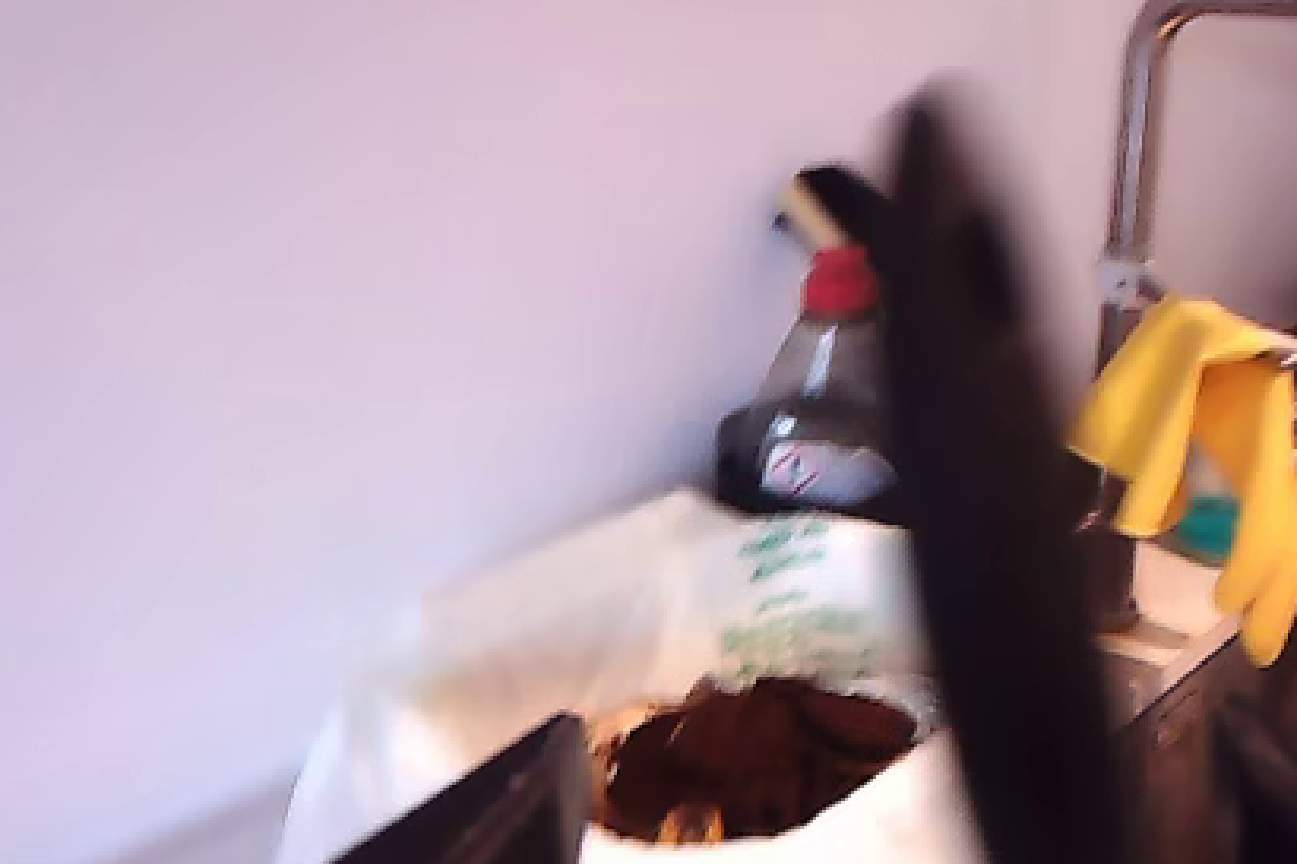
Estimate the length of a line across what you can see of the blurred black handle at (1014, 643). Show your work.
Physical size ~ 1.6 cm
Opposite edges: (931, 659), (1093, 629)
Size in pixels = sqrt((1093 - 931)**2 + (659 - 629)**2) = 165 px
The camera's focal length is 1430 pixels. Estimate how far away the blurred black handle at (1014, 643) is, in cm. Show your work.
Distance = focal length * physical size / size in pixels = 1430 * 1.6 / 165 = 13.9 cm
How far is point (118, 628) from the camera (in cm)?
48.1
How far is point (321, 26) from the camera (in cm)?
49.3
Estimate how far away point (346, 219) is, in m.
0.516
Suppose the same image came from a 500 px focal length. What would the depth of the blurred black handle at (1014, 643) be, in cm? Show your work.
Distance = focal length * physical size / size in pixels = 500 * 1.6 / 165 = 4.8 cm
